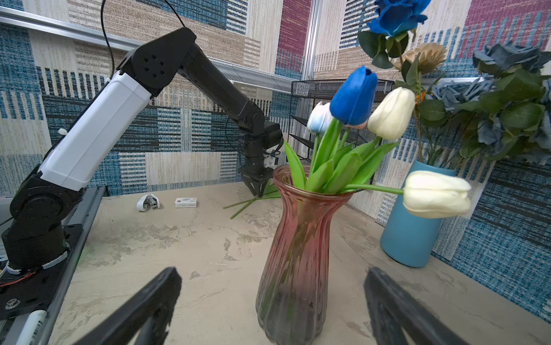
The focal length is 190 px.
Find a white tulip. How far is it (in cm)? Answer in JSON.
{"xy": [435, 193], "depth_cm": 15.0}
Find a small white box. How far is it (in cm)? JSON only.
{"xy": [182, 203], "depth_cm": 55.9}
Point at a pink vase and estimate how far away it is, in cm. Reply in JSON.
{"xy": [291, 296], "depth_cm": 24.5}
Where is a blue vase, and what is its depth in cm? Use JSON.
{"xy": [408, 239], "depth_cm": 42.2}
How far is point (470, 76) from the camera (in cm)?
44.3
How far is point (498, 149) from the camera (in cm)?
32.5
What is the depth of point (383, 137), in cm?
18.9
